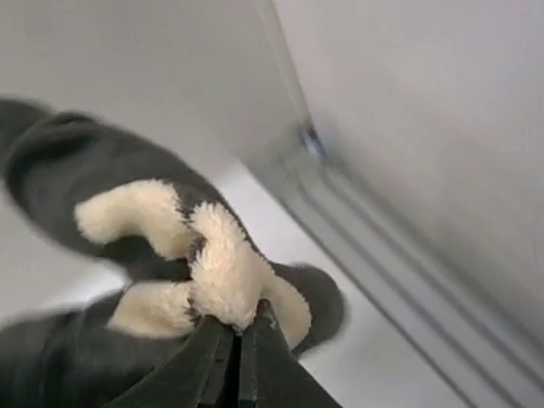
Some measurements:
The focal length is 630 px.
the spot at pixel (x=86, y=76) depth (mm): 576
camera range to the spot at pixel (x=114, y=308) (mm): 174
the spot at pixel (x=414, y=346) depth from viewpoint (mm): 558
